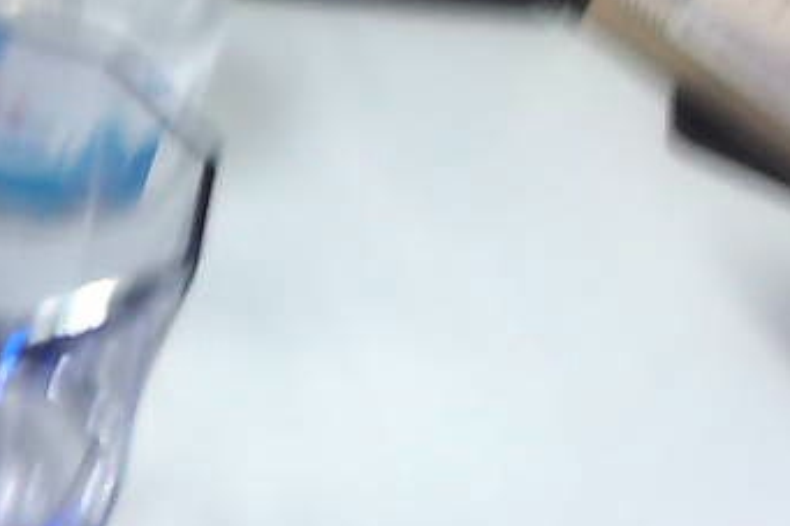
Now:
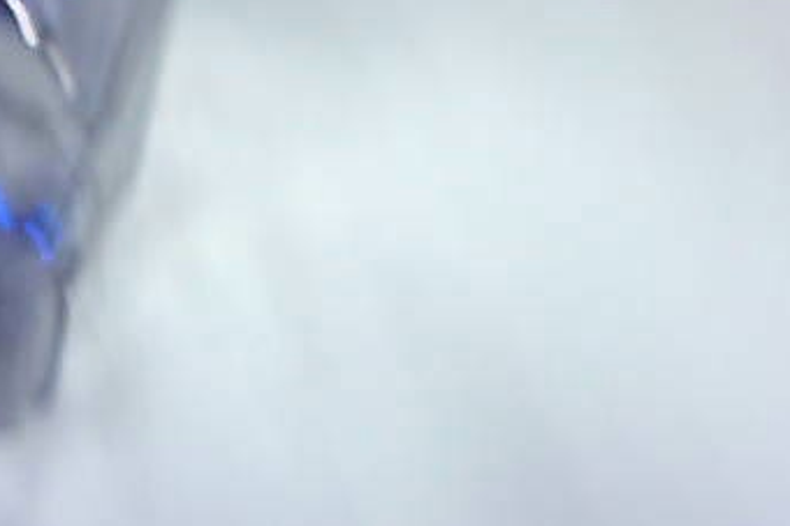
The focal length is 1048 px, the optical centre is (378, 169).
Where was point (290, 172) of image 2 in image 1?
[229, 470]
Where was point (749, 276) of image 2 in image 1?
out of view
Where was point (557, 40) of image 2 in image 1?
[464, 339]
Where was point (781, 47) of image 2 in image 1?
[657, 343]
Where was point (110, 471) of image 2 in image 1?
out of view
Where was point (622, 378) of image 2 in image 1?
out of view
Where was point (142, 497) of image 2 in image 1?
out of view
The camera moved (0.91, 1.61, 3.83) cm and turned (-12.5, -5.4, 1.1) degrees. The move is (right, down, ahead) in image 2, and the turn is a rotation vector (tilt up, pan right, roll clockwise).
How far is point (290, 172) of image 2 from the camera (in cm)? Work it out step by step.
Match in image 1: (229, 470)
Lens distortion: small
Corrected for the turn = (229, 470) rotated by (12.5, 5.4, -1.1) degrees = (336, 234)
Shift in y = 234 - 172 = 62 px
Pixels from centre = 234 - 169 = 65 px
Depth = (focal length × move down - pixels from centre × move ahead) / shift = (1048 × 1.61 - 65 × 3.83) / 62 = (1687.28 - 248.95) / 62 = 1438.33 / 62 = 23.2 cm
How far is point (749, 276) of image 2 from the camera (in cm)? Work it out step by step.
Match in image 1: out of view, so can't triangulate
Depth ≈ 25.6 cm
